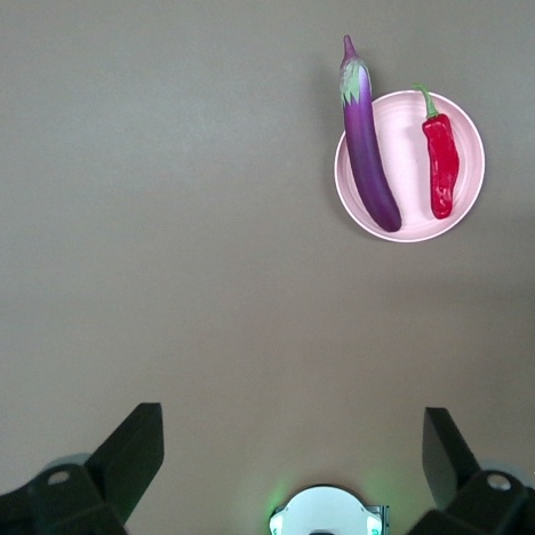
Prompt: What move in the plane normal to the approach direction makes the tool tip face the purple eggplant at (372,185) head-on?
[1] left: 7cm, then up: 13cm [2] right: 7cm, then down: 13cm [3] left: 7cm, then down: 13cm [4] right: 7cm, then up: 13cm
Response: [4]

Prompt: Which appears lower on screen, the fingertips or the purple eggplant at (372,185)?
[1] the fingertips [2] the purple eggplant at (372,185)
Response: [1]

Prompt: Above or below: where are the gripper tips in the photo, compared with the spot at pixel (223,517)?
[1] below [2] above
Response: [2]

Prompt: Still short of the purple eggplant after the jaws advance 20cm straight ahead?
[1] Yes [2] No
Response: [1]

